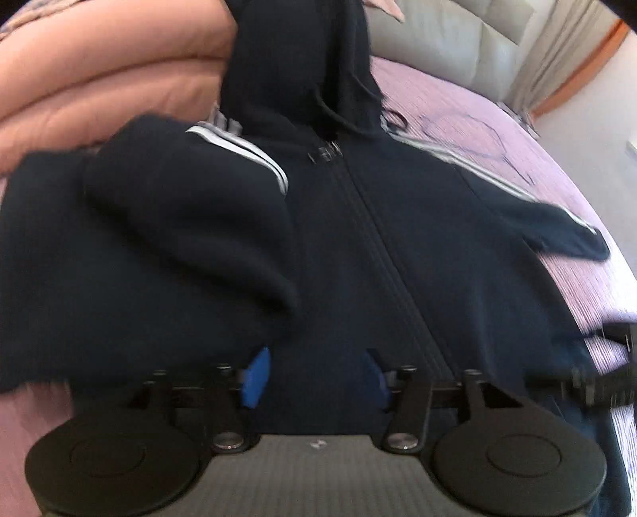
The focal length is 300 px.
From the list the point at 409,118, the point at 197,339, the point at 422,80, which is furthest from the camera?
the point at 422,80

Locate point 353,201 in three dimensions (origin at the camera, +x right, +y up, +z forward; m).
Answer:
(0.028, 0.056, 0.245)

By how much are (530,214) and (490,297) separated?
22.2 cm

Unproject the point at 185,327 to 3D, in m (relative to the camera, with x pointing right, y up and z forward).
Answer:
(-0.075, -0.034, 0.146)

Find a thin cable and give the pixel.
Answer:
(477,131)

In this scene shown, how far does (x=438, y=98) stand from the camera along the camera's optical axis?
22.49 inches

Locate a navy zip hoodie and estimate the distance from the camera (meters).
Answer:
(398, 247), 0.227 meters

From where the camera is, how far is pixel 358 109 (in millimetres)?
288

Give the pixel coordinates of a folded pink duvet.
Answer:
(99,80)

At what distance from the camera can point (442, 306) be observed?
0.668 feet

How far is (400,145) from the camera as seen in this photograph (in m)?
0.328

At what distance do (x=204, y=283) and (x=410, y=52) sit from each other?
0.965 m

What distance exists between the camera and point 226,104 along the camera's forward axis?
9.80 inches

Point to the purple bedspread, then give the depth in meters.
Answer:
(457, 103), 0.603 meters

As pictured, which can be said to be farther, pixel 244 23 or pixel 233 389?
pixel 244 23

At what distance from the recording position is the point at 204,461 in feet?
0.158

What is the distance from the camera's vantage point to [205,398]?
2.83 inches

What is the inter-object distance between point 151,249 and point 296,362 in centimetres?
11.2

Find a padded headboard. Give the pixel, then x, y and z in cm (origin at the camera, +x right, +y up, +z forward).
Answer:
(457,35), at (46.1, 78.0, 66.5)

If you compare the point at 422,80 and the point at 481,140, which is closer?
the point at 481,140

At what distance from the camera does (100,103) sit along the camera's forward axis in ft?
0.622

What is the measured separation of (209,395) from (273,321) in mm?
89
